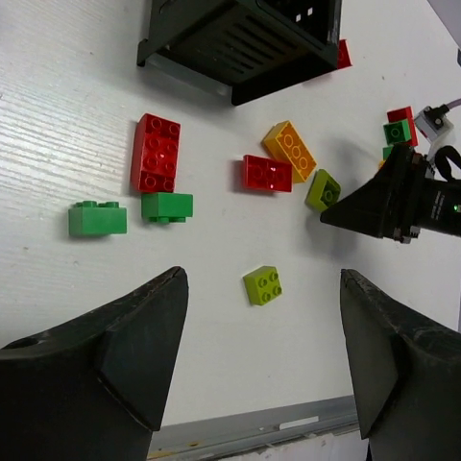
Estimate the distance from the camera to the yellow-green double brick near (262, 285). In inches, please. Round it. Return JSON.
Answer:
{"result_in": 15}
Does the yellow-green double brick near (262, 285) fit in 0.88 inches of space side to side? Return JSON.
Answer:
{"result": false}
